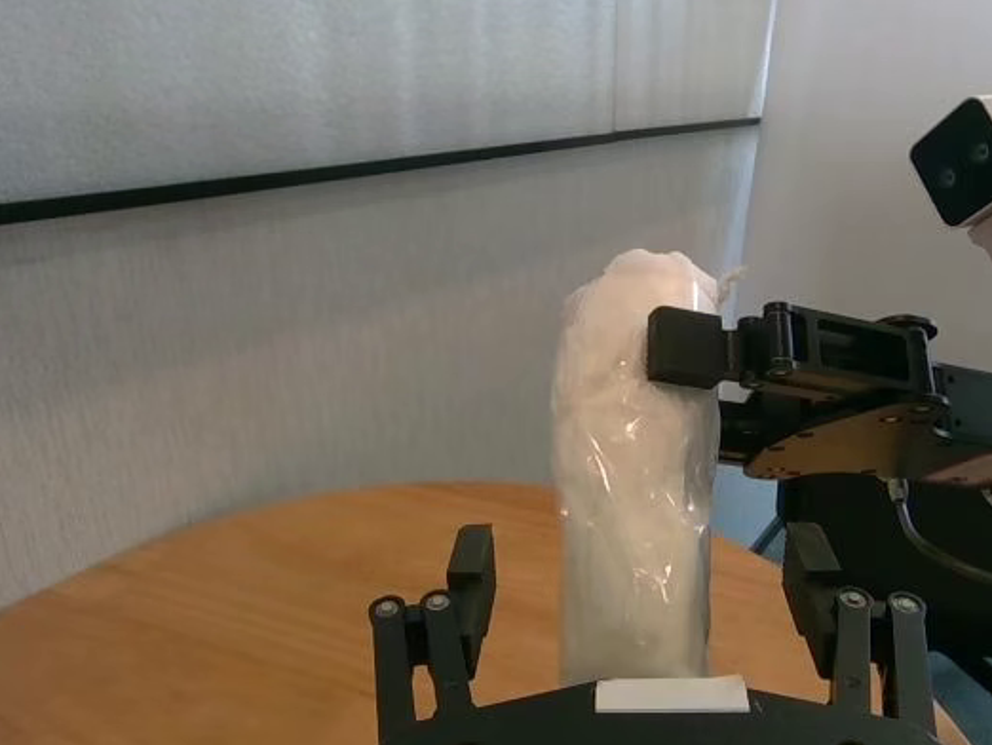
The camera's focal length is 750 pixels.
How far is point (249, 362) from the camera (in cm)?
56.9
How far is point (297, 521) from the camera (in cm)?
55.3
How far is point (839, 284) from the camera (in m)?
1.258
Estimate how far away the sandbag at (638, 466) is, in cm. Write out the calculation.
Actual size ≈ 4.2 cm
Edges: (552, 466), (715, 466)
Size in pixels = 715 - 552 = 163 px
Depth = focal length · actual size / size in pixels = 750 · 4.2 / 163 = 19.3 cm
